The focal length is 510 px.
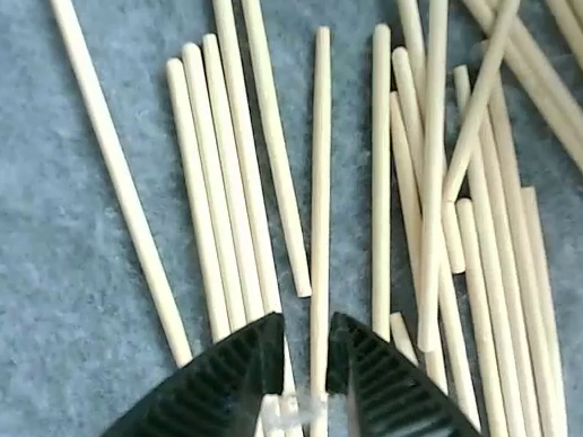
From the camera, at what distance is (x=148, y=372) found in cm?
16.0

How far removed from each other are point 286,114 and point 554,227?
3.93 inches

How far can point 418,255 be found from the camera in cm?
16.3

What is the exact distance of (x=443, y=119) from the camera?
0.169 meters

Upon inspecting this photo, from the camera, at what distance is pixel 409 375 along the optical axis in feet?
0.331

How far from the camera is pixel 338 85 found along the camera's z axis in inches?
6.68

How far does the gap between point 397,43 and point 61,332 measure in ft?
0.465

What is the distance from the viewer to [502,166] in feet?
0.552

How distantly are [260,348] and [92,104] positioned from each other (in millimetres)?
94

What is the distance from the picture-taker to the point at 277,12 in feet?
0.554

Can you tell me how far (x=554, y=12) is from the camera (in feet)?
0.571

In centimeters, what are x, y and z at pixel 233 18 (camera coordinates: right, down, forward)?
(-1.9, -6.4, 16.7)

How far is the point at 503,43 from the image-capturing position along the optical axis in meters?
0.166

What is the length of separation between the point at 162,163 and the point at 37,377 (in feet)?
0.247

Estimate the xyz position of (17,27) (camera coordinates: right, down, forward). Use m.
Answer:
(-0.084, -0.058, 0.162)

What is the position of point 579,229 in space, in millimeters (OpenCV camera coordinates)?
(100, 4, 174)

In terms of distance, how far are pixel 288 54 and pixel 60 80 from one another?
0.071m

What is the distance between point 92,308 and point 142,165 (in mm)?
47
